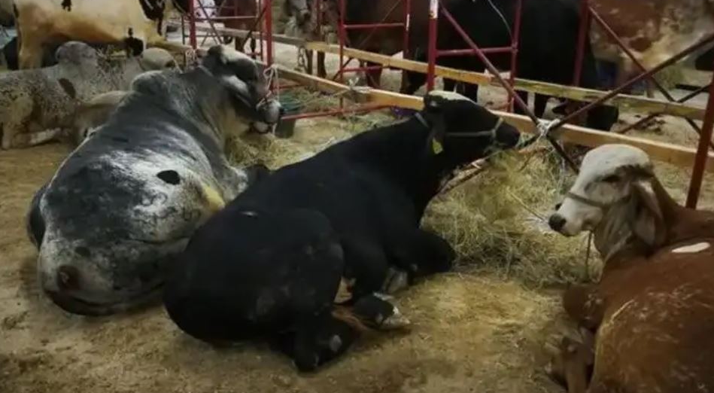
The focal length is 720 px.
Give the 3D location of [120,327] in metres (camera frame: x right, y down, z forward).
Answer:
(-1.16, 0.64, 3.54)

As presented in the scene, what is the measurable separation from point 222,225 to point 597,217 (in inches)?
66.7

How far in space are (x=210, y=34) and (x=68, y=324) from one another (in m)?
7.50

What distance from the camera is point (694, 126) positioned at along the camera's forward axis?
16.7ft

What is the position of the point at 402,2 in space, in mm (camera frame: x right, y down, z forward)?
(589, -2483, 9239)

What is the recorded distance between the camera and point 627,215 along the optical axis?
319 cm

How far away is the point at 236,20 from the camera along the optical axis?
39.3 ft

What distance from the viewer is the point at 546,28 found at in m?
6.91

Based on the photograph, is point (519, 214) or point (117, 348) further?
point (519, 214)

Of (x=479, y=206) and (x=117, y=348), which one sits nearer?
(x=117, y=348)

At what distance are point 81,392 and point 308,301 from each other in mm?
1014

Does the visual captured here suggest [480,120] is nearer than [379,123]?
Yes

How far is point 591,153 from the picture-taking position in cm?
326

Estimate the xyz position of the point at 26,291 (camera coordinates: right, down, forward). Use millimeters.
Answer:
(-1787, 515, 3917)

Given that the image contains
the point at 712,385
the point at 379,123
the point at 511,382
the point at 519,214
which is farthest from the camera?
the point at 379,123

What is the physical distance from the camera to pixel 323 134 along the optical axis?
7179 millimetres

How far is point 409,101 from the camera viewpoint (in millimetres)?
4745

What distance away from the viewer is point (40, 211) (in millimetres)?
3844

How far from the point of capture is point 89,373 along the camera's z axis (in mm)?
3155

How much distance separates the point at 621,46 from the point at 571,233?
361 cm

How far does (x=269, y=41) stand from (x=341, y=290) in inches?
137

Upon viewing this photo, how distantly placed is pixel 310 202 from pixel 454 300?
0.91m

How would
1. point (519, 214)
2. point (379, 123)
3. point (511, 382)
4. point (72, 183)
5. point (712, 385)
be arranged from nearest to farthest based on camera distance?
1. point (712, 385)
2. point (511, 382)
3. point (72, 183)
4. point (519, 214)
5. point (379, 123)
